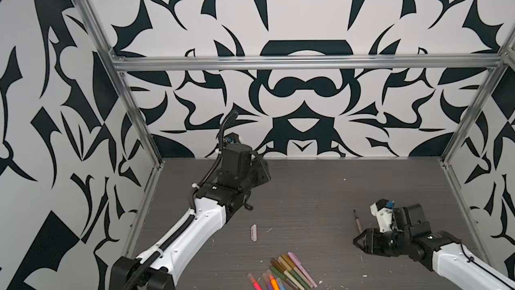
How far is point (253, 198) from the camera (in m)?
0.769
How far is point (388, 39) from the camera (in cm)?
91.0
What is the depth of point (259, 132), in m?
1.172
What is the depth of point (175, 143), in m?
1.209
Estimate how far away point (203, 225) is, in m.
0.548
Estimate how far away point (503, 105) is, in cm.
98.2
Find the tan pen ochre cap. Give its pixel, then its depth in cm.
(283, 255), 95.5 cm
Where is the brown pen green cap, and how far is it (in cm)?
(279, 275), 91.5 cm
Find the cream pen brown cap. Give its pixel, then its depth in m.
(273, 261), 0.943 m
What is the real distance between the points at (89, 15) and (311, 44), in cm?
61.6
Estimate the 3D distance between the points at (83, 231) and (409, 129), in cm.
114.0
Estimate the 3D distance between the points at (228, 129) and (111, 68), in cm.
41.4
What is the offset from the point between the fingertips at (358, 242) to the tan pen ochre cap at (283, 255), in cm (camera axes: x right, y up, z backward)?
-21.7, -5.6, -8.5
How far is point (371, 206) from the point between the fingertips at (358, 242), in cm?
11.1
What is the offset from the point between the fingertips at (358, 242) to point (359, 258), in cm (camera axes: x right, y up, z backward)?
2.2, -6.7, -8.8
